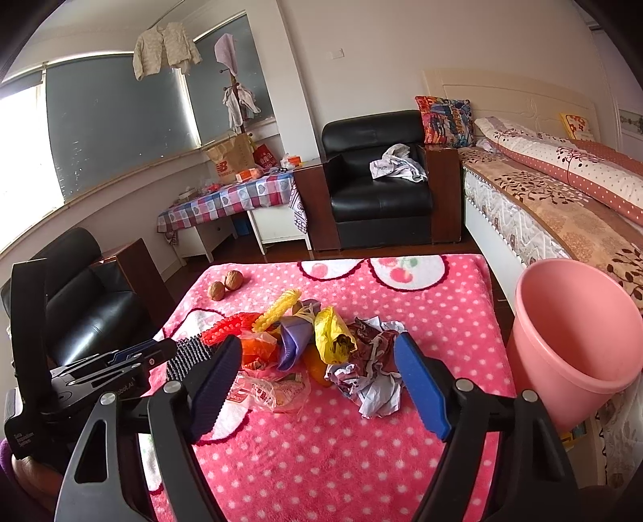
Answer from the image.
[request] Is the crumpled paper at (374, 382) nearer than 0.4 metres to the camera or not?
A. No B. Yes
[reply] B
[request] I'm wondering how far the crumpled paper at (374, 382) is from the point at (353, 394).
A. 0.114 metres B. 0.055 metres C. 0.026 metres D. 0.013 metres
[reply] C
[request] What's the camera depth reading for the point at (473, 156)?
A. 1.017 metres B. 1.656 metres
[reply] A
[request] Which is closer to where the photo was taken from, the point at (370, 315) or the point at (316, 62)?
A. the point at (316, 62) B. the point at (370, 315)
[reply] B
[request] How far does the camera sit from the point at (305, 165)?
A. 0.816 metres B. 1.366 metres
[reply] B
